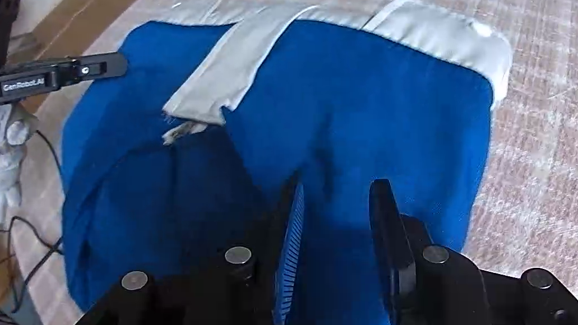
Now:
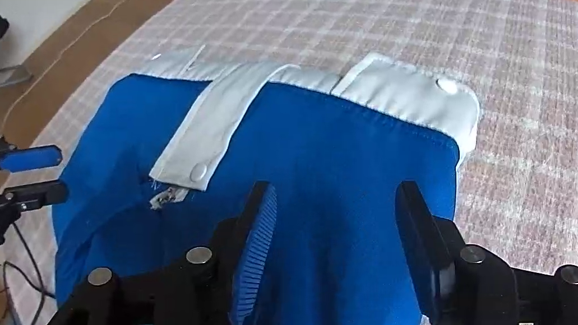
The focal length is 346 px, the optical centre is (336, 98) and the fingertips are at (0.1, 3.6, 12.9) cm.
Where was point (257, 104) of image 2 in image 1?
[284, 39]
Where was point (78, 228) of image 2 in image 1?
[85, 173]
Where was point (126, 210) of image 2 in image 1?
[137, 148]
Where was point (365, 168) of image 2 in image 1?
[400, 103]
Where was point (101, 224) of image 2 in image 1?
[109, 167]
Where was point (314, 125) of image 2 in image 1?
[345, 59]
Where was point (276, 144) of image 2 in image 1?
[305, 77]
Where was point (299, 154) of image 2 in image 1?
[330, 87]
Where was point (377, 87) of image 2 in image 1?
[409, 26]
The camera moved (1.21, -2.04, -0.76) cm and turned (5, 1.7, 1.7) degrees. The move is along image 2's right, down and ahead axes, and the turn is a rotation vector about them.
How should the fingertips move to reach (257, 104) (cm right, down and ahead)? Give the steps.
Match in image 1: (284, 39)
Lens distortion: small
With the camera's turn undone = (284, 39) rotated by (-5, -1.7, -1.7) degrees = (273, 71)
Parallax in y = 71 − 104 = -33 px
Pixels from centre = 71 − 98 = -27 px
Depth = (focal length × move down − pixels from centre × move ahead) ÷ parallax = (346 × (-2.04) − (-27) × (-0.76)) ÷ (-33) = (-705.84 − 20.52) ÷ (-33) = -726.36 ÷ (-33) = 22.0 cm
Right of the camera = (x − centre x) × depth ÷ focal length = (257 − 336) × 22.0 ÷ 346 = -5.0 cm
Down from the camera = (y − centre y) × depth ÷ focal length = (104 − 98) × 22.0 ÷ 346 = 0.4 cm
From the fingertips = (right, down, depth) − fingertips = (-5.0, 0.4, 22.0) − (0.1, 3.6, 12.9) = (-5.1, -3.2, 9.1) cm
Between the fingers? no
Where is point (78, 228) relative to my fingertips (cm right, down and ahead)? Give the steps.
Match in image 1: (85, 173)
Lens distortion: too large to triangulate
Estimated depth ≈ 18.8 cm
Right of the camera ≈ -19.0 cm
Down from the camera ≈ 9.6 cm
From the fingertips = (right, down, depth) − fingertips = (-19.0, 9.6, 18.8) − (0.1, 3.6, 12.9) = (-19.1, 6.0, 5.9) cm
Between the fingers? no
